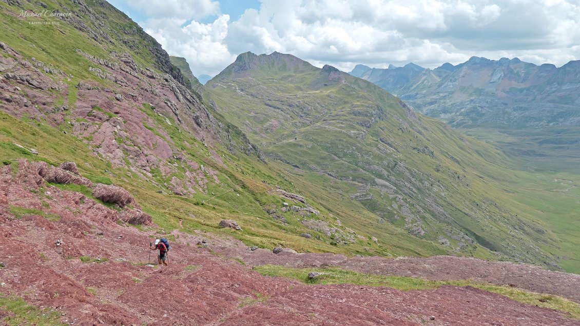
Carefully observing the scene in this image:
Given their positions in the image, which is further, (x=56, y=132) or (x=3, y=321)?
(x=56, y=132)

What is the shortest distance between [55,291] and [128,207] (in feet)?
98.5

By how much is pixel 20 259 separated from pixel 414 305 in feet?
119

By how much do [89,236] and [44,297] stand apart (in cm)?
1651

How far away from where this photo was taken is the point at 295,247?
244 ft

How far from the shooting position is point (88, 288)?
24.0 metres

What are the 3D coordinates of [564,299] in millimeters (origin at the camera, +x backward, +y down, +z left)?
(-36500, 16671, -33562)

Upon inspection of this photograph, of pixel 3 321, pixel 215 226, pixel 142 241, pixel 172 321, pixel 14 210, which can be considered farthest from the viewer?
pixel 215 226

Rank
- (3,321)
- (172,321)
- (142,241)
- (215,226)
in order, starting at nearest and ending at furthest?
(3,321) → (172,321) → (142,241) → (215,226)

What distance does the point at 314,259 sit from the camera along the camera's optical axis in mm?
54938

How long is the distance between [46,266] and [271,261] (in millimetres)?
32638

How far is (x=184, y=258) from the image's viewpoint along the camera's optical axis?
135 ft

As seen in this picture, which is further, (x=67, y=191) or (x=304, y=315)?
(x=67, y=191)

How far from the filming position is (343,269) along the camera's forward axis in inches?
1850

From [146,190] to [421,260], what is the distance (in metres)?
64.7

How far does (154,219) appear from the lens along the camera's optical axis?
5309cm

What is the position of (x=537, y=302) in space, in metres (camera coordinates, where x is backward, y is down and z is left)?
(-35.47, 16.57, -29.38)

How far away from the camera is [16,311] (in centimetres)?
1812

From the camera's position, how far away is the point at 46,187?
3919 cm

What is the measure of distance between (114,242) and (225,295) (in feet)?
58.3

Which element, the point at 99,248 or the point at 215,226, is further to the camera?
the point at 215,226

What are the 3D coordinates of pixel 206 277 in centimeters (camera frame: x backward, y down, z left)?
(-3105, 1188, 868)

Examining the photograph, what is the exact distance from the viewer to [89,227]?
3691 cm
